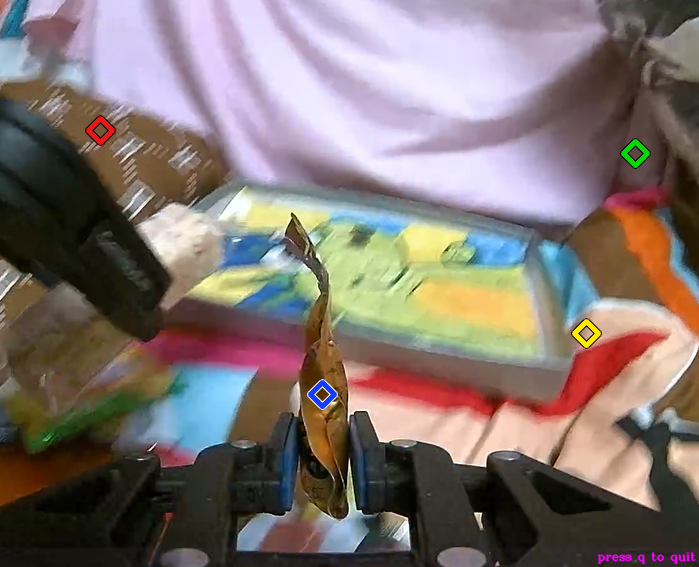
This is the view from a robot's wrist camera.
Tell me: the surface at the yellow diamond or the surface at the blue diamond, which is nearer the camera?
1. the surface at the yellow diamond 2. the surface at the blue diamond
2

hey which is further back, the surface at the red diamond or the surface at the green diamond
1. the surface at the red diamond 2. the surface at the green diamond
2

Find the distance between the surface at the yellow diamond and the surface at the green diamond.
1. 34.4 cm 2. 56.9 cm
1

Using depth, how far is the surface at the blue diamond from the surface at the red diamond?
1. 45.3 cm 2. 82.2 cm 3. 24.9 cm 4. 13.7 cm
1

